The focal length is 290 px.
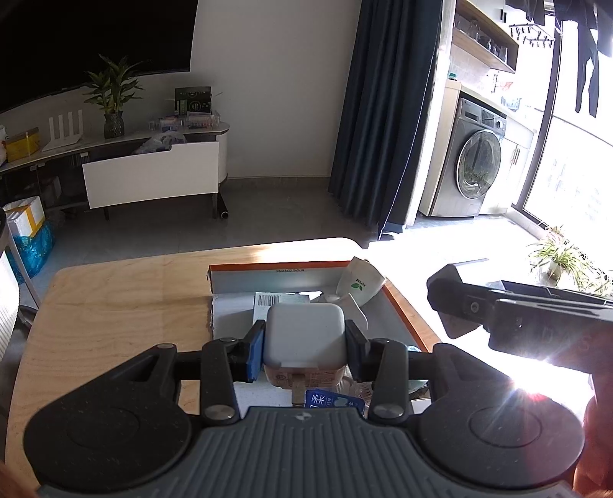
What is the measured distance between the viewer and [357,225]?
1.48 metres

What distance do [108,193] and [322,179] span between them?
4.148 ft

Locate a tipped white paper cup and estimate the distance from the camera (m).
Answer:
[361,284], 0.354 m

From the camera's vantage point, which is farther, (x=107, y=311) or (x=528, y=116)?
(x=528, y=116)

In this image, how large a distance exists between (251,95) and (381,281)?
1404 mm

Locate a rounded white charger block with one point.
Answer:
(304, 333)

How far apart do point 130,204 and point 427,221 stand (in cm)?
177.7

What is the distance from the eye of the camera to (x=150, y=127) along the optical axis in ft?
3.54

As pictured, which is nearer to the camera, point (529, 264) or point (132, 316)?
point (132, 316)

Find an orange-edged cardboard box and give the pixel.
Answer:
(405,305)

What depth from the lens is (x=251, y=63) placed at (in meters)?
1.22

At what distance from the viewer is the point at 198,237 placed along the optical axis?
1211mm

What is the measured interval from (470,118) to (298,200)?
3.854 feet

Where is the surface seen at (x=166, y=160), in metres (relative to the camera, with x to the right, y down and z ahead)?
(-0.554, -0.406, 0.993)

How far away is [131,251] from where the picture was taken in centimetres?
106.6

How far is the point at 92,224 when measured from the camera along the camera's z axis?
117.6 cm

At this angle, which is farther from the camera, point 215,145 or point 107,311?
point 215,145

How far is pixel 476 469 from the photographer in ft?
0.12

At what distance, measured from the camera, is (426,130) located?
113.6 centimetres

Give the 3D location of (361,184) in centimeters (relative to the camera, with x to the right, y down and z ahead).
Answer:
(28.3, -39.9, 140.8)

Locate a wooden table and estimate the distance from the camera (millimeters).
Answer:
[114,290], 359 millimeters
